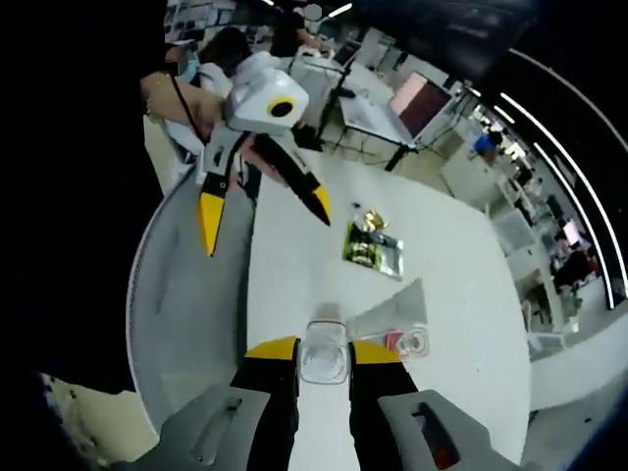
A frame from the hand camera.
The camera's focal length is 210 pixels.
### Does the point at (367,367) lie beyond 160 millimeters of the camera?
no

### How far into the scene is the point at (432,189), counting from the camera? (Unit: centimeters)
78.5 centimeters

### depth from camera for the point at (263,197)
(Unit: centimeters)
45.1 centimeters

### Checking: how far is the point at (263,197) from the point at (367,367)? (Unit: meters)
0.435 meters

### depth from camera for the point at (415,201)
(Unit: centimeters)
67.4 centimeters

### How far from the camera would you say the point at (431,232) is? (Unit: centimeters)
61.9 centimeters

